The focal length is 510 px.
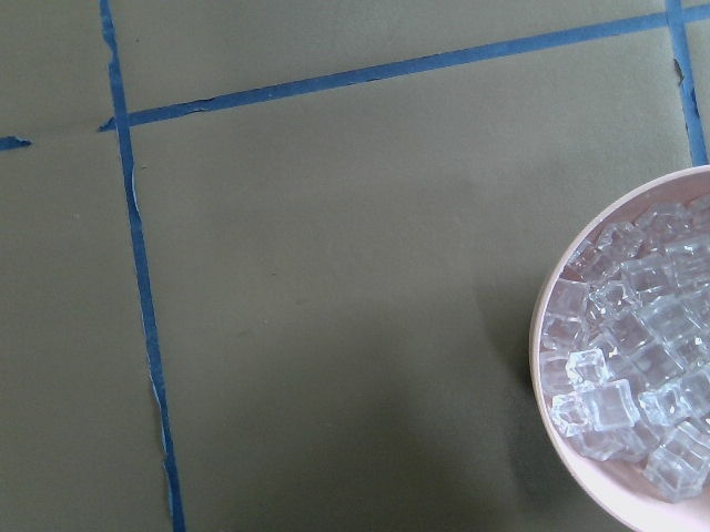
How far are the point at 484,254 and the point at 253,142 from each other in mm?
187

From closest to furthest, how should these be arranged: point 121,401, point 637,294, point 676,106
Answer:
1. point 637,294
2. point 676,106
3. point 121,401

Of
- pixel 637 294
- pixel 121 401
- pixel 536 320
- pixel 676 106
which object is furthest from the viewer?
pixel 121 401

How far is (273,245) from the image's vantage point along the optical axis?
0.378 metres

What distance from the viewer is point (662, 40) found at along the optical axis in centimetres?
35.7

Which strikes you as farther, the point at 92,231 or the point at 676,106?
the point at 92,231

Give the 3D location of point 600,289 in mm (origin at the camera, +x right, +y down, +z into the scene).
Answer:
(148, 16, 312)

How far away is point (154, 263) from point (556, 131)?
1.009ft

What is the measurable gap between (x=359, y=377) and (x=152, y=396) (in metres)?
0.157

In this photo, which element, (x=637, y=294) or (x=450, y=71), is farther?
(x=450, y=71)

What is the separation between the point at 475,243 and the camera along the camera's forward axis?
0.367 metres

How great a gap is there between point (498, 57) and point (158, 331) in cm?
32.0

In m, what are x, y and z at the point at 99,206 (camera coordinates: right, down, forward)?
(-0.194, -0.044, 0.388)

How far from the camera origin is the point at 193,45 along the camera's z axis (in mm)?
383

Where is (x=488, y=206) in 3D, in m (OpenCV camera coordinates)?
(0.094, -0.041, 0.366)

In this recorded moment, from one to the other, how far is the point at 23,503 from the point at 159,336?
0.170 metres

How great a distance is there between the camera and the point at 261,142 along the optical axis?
0.379 meters

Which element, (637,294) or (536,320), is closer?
(536,320)

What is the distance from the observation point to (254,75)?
0.379m

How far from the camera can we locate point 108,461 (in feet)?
1.268

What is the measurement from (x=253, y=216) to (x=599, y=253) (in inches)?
9.27

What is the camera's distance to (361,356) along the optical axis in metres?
0.372

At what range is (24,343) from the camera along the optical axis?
15.45 inches
